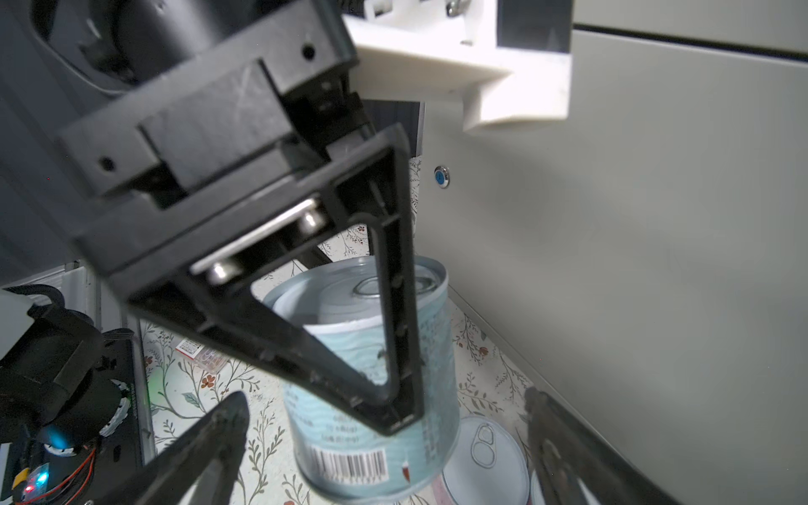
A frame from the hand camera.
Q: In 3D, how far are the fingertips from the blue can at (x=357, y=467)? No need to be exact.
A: About 2 centimeters.
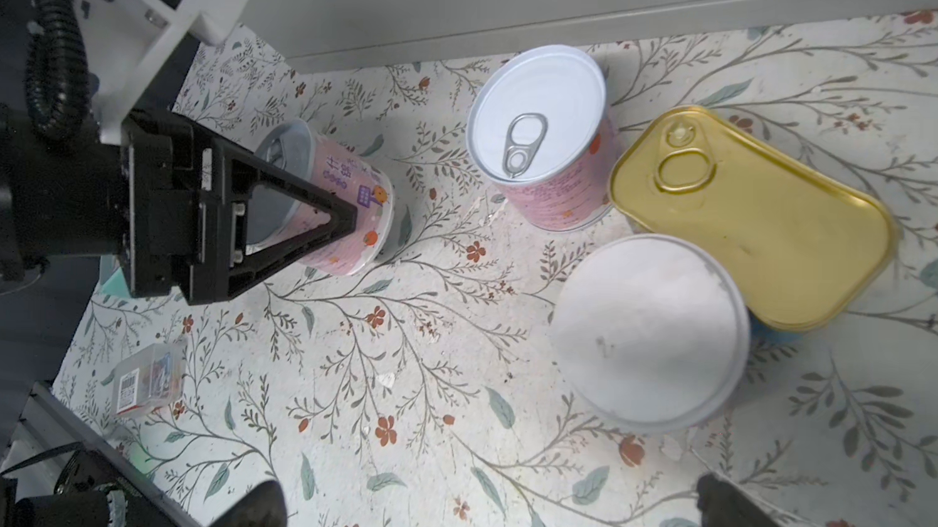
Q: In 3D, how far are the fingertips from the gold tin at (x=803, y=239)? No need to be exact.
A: About 14 centimeters.
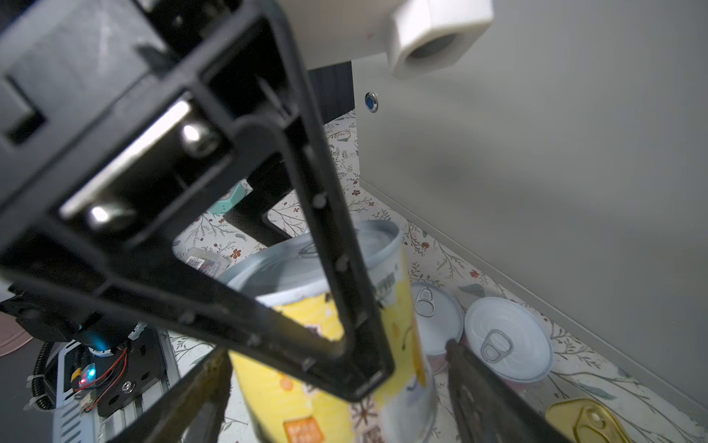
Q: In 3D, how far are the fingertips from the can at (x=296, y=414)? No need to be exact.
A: About 3 centimeters.
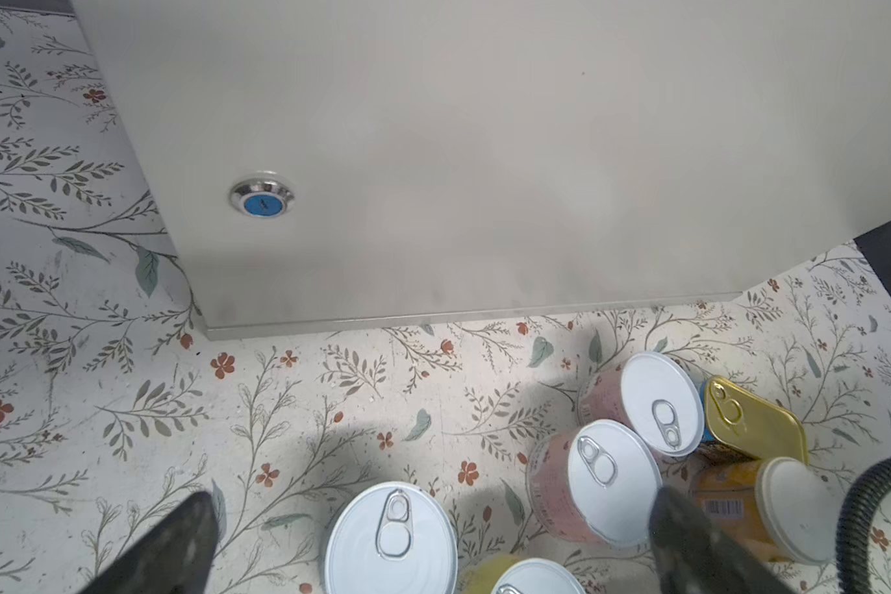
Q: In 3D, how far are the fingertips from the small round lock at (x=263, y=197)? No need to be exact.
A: About 14 centimeters.
